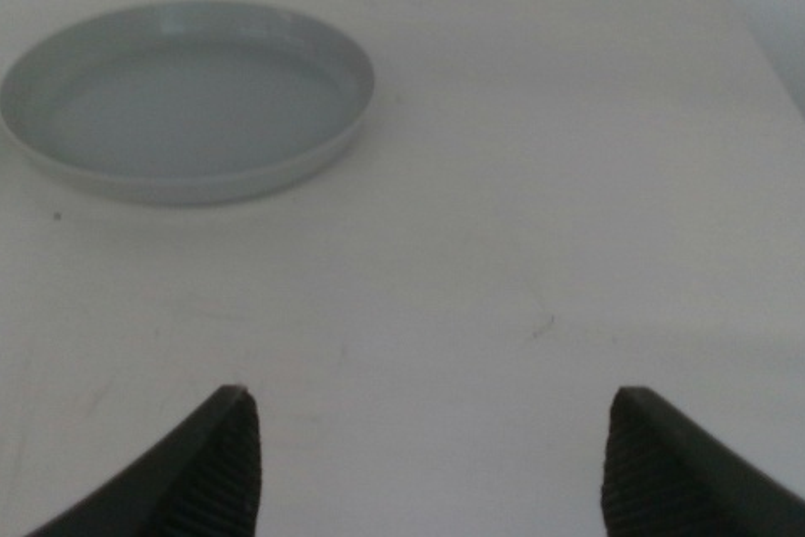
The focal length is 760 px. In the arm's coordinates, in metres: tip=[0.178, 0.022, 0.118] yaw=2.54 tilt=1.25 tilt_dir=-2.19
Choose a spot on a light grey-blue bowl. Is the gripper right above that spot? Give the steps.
Light grey-blue bowl: at (186, 94)
Spot straight below the gripper: below the image
Offset right in the image ≈ -0.118 m
Offset up in the image ≈ 0.295 m
Image right, in the arm's axes = (cos(yaw), sin(yaw)) = (cos(2.54), sin(2.54)) = (-0.824, 0.566)
Image up, in the arm's axes = (-sin(yaw), cos(yaw)) = (-0.566, -0.824)
Move = offset right × image right + offset up × image up = -0.118 × (-0.824, 0.566) + 0.295 × (-0.566, -0.824) = (-0.070, -0.310) m
Goal = tip + move = (0.178, 0.022) + (-0.070, -0.310) = (0.108, -0.288) m
Distance to move = √((-0.070)² + (-0.310)²) = 0.318 m
Lined up (within 0.02 m)? 0.318 ≥ 0.02, so no
